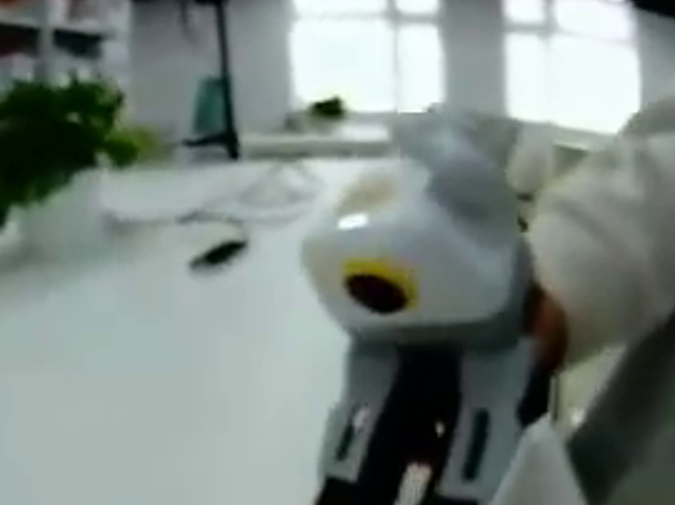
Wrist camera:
So how far is point (588,118) from point (56,53) in inches? Format: JSON -> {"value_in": 182.0}
Looking at this photo, what's the depth of point (56,53) in inches? Format: JSON -> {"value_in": 131.2}
Tell me how far into the scene point (468,448) sits, measured from the camera. (in inches) Format: JSON -> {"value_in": 7.0}
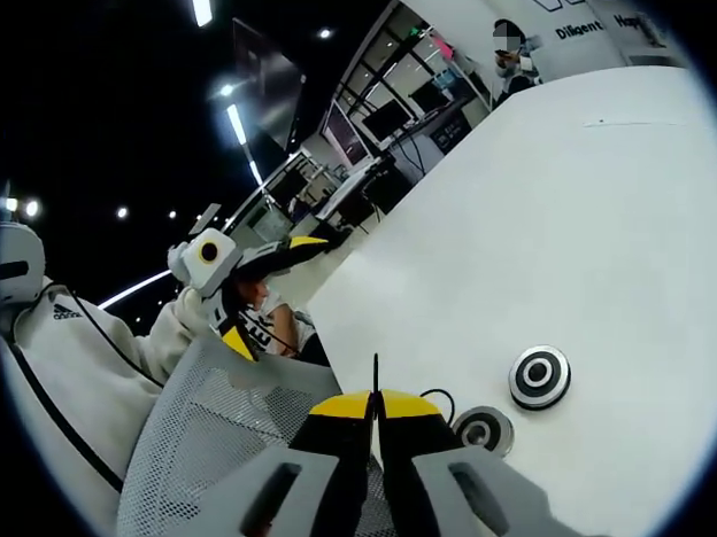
So how far is point (310,163) from point (495,397) in inches? Format: JSON -> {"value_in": 219.4}
Looking at this photo, what's the depth of point (495,397) in inches? Format: JSON -> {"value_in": 5.3}
Tell me how far into the scene point (164,333) sits, measured from the camera. (in inches) Format: JSON -> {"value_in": 10.7}
